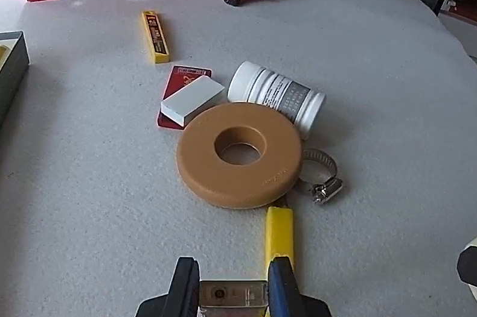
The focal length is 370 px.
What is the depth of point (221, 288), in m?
0.120
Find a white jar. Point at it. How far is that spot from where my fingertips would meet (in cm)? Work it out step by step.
Where the fingertips would meet: pixel (231, 273), depth ~ 13.1 cm
White jar: pixel (252, 84), depth ~ 26.8 cm
Ahead = object depth - fingertip depth = 26.8 - 13.1 = 13.7 cm
Right of the fingertips ~ 1.6 cm
Down from the fingertips ~ -10.3 cm
Total distance = sqrt(ahead**2 + right**2 + down**2) = sqrt(13.7**2 + 1.6**2 + (-10.3)**2) = 17.2 cm
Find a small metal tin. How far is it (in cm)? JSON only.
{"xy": [232, 307], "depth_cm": 11.5}
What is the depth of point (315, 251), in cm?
22.6
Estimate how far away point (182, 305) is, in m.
0.092
